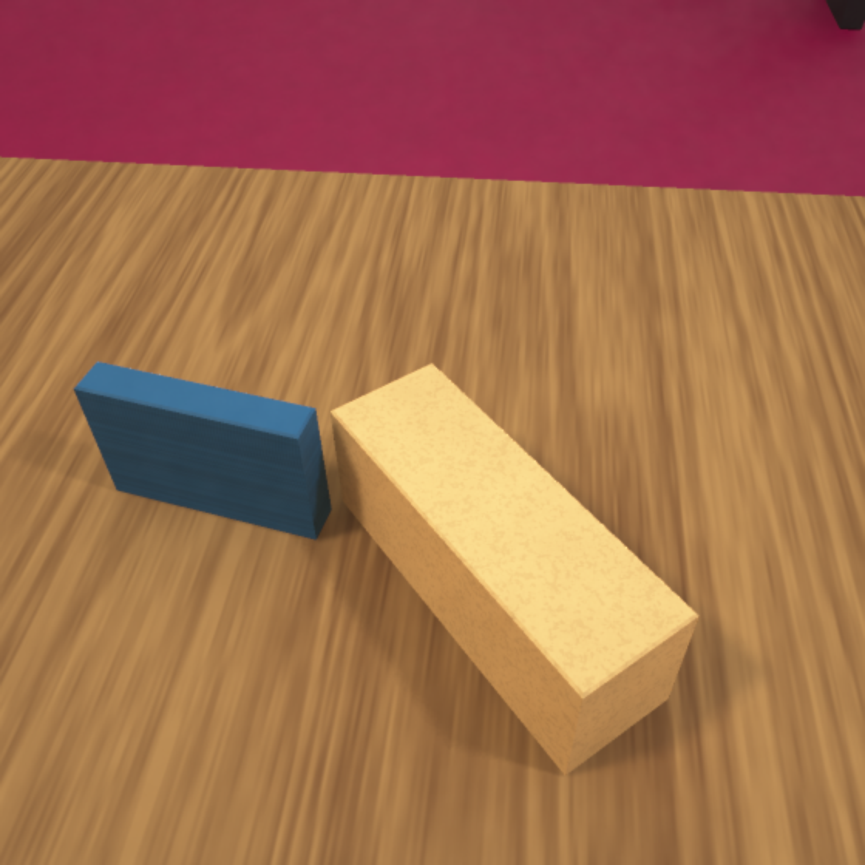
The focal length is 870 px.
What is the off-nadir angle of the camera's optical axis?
About 44 deg

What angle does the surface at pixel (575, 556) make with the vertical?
About 90 deg

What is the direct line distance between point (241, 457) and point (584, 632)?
About 11.8 cm

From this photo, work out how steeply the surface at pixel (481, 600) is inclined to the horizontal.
About 90 deg

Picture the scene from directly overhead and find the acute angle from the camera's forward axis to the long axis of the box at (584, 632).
About 34 deg

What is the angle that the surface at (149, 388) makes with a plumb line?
About 90 deg

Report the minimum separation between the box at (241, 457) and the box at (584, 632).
About 0.5 cm

